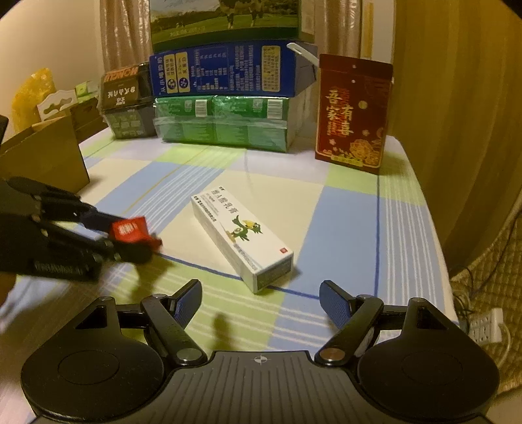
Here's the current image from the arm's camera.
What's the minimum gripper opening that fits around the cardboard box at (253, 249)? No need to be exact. 44 mm
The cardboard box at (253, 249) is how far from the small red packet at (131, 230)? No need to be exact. 112 mm
